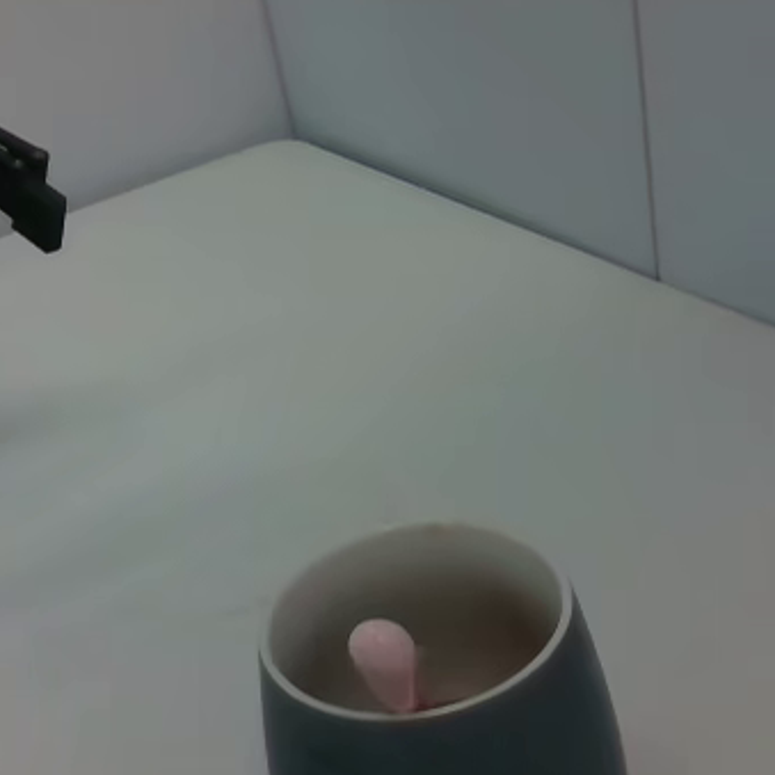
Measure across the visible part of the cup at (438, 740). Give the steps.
Physical size ≈ 8.9 cm
Edges: (266, 740), (618, 740)
Apparent size = 618 − 266 = 352 px
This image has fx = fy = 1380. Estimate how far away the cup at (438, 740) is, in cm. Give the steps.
Distance = focal length × physical size / apparent size = 1380 × 8.9 / 352 = 34.9 cm
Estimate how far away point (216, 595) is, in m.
0.515
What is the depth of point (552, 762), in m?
0.325
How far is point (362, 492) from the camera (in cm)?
55.7
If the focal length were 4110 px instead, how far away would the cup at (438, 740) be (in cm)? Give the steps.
Distance = focal length × physical size / apparent size = 4110 × 8.9 / 352 = 103.9 cm
